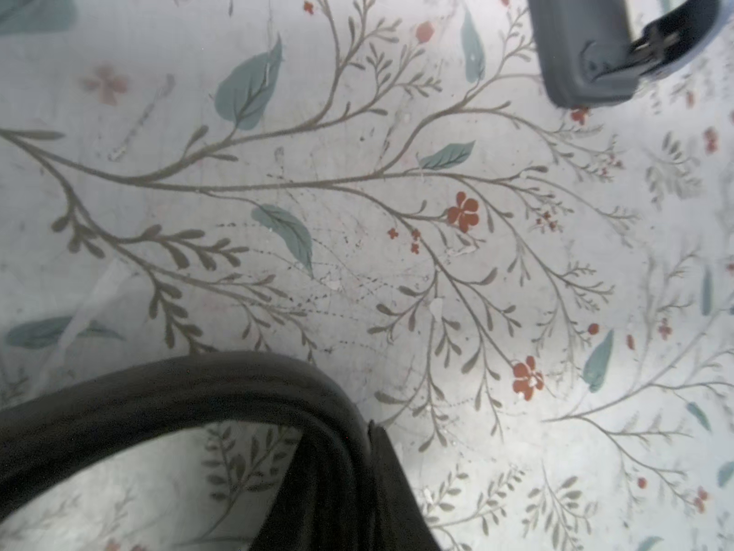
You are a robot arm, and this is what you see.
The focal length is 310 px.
**In this picture, how far from the camera is the point at (224, 208), in millimeters?**
Looks like 91 mm.

**Looking at this photo, is the point at (101, 373) or the point at (545, 71) farther from where the picture was taken?**
The point at (545, 71), I'd say.

**Guess how far the point at (173, 167) is from the lens. (in millimeters)**
Roughly 85 mm.

**depth of the point at (478, 64)
(in millimeters)**
136 mm.

